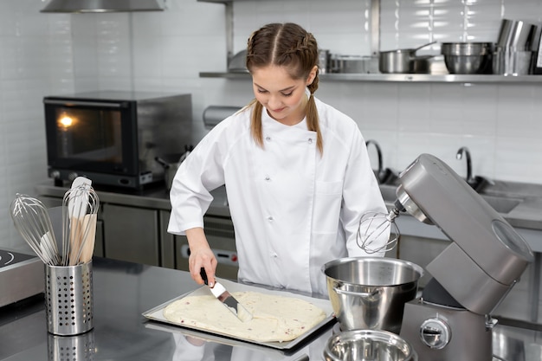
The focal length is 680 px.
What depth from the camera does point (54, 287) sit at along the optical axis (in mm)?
1698

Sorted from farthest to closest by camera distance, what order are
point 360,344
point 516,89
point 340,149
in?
point 516,89 → point 340,149 → point 360,344

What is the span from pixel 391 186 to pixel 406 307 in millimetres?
2220

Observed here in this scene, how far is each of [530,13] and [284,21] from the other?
136 centimetres

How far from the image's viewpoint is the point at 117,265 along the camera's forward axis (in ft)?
7.53

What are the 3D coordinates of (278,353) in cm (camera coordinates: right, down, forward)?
(2, 40, 159)

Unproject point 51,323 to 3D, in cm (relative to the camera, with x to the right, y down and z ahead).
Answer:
(-56, 36, 173)

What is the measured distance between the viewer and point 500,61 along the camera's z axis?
325cm

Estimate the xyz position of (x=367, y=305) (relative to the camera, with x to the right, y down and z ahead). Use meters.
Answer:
(0.22, 0.28, 1.53)

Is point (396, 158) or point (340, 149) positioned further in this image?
point (396, 158)

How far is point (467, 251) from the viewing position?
4.48ft

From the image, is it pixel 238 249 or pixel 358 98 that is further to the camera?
pixel 358 98

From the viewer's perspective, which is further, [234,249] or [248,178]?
[234,249]

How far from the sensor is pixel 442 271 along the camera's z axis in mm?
1417

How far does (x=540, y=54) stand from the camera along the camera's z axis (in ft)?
10.3

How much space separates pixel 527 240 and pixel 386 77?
1056mm

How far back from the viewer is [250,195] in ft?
7.32

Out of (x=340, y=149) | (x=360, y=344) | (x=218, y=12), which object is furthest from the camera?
(x=218, y=12)

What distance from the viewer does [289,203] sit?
217cm

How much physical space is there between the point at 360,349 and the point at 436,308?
183mm

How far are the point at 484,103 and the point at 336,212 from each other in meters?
1.69

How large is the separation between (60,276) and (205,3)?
287 cm

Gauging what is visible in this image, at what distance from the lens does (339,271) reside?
1.73m
